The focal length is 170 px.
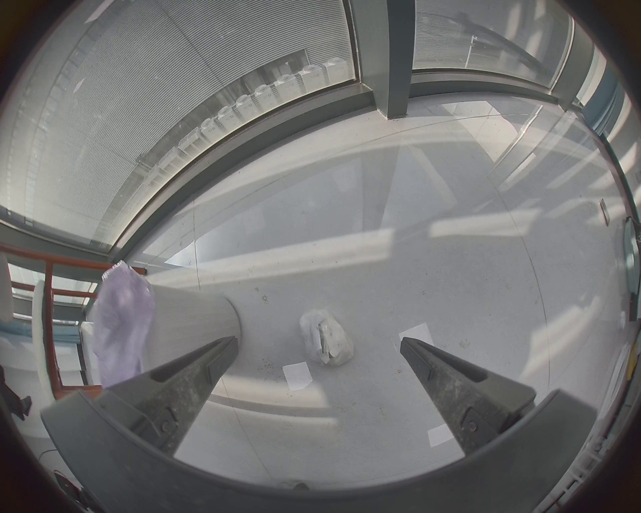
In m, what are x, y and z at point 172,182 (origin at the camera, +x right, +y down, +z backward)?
(-0.521, -0.268, -0.460)

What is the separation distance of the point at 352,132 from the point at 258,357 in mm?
593

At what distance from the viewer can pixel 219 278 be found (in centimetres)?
39.2

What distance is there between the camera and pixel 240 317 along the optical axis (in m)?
0.36

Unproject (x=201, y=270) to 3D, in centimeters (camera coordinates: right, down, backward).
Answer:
(-32.1, 3.2, -41.2)

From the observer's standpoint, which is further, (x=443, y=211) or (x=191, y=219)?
(x=191, y=219)

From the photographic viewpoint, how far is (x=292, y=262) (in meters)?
0.36

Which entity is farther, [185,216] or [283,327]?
[185,216]

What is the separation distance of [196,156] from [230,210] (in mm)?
268

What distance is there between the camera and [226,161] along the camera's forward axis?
43.7 centimetres

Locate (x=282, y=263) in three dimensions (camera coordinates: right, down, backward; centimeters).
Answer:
(-7.8, 1.1, -36.1)

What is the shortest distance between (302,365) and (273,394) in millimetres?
107

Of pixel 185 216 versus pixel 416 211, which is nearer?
pixel 416 211

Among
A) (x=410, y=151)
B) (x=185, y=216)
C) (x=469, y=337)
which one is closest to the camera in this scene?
(x=469, y=337)

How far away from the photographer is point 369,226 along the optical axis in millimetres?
334

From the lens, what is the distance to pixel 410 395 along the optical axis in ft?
0.83

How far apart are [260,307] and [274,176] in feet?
1.06

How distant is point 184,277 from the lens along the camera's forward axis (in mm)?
424

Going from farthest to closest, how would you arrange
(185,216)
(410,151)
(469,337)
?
(185,216) → (410,151) → (469,337)

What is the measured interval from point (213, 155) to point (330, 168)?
367mm

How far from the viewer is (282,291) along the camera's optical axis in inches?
13.76

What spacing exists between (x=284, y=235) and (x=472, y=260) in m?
0.40

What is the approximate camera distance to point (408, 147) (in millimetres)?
345
